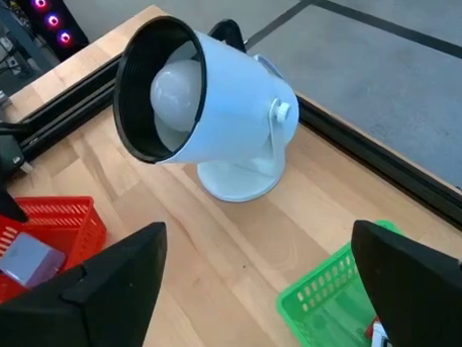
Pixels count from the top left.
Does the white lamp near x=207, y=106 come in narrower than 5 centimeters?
No
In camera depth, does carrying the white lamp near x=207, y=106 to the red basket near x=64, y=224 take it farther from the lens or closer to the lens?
Farther
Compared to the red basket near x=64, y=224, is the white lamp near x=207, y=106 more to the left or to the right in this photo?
Right
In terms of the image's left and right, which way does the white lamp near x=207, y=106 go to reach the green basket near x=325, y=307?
Right
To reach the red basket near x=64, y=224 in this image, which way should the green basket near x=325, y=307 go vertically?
Up
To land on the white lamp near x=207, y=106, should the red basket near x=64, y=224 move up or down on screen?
Up
